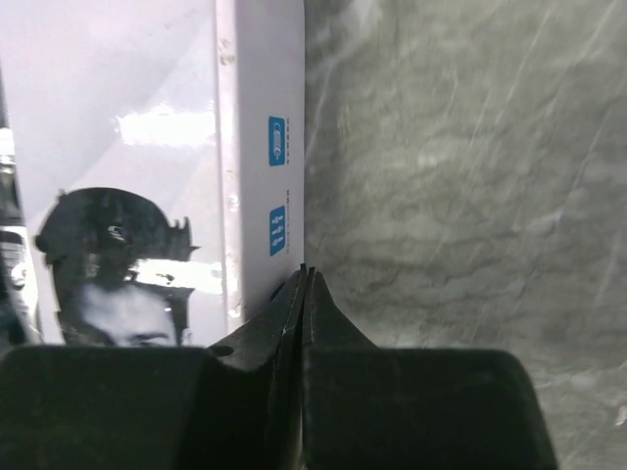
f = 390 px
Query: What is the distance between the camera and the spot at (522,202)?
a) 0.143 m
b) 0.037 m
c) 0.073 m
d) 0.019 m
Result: a)
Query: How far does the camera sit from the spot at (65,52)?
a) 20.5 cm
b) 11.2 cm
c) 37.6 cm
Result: b)
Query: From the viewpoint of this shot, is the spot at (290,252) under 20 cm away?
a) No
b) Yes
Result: b)
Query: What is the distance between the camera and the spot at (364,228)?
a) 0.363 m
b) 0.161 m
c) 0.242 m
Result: b)
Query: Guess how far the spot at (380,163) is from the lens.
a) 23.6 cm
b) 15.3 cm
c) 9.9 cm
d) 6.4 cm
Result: b)
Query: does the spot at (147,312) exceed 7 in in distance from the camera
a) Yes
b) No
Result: b)
